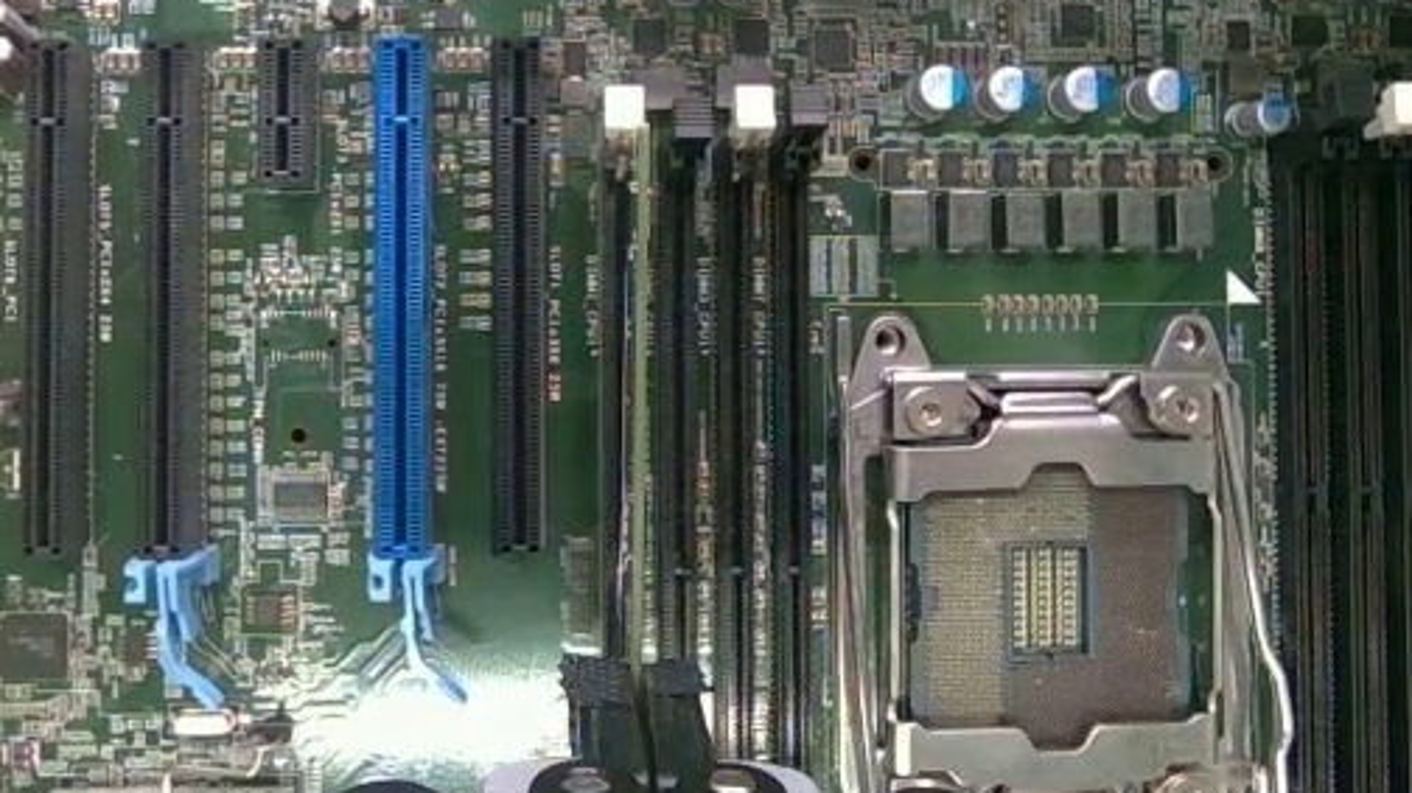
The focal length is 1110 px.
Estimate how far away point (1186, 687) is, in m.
0.200
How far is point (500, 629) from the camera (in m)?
0.200
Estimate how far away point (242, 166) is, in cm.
20.2
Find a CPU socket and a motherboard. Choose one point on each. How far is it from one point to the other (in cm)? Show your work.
CPU socket: at (1071, 643), depth ≈ 20.0 cm
Motherboard: at (410, 270), depth ≈ 19.6 cm
Gap across the image ≈ 13.8 cm
Depth gap = 20.0 − 19.6 = 0.4 cm
Distance = √(gap across the image² + depth gap²) = √(13.8² + 0.4²) = 13.8 cm
